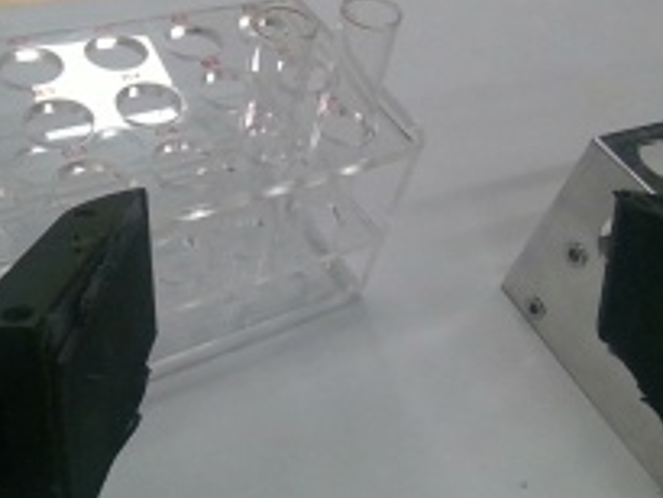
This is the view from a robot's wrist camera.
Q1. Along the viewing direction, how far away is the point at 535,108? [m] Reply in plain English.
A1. The point at 535,108 has a depth from the camera of 0.350 m.

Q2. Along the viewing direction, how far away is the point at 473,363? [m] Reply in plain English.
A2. The point at 473,363 has a depth from the camera of 0.240 m.

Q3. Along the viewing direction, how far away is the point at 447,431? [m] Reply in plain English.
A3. The point at 447,431 has a depth from the camera of 0.220 m.

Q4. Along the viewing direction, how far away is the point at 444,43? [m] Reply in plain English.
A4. The point at 444,43 has a depth from the camera of 0.374 m.

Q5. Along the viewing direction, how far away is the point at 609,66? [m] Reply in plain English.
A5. The point at 609,66 has a depth from the camera of 0.393 m.

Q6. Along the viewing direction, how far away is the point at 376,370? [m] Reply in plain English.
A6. The point at 376,370 has a depth from the camera of 0.230 m.

